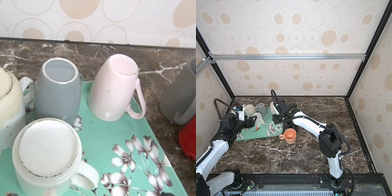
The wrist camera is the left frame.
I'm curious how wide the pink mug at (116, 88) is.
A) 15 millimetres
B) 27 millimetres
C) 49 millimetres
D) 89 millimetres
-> D) 89 millimetres
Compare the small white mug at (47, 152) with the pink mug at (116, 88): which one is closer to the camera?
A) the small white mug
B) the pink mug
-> A) the small white mug
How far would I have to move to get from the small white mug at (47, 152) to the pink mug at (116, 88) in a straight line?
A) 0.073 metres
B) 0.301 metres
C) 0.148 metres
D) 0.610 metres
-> C) 0.148 metres
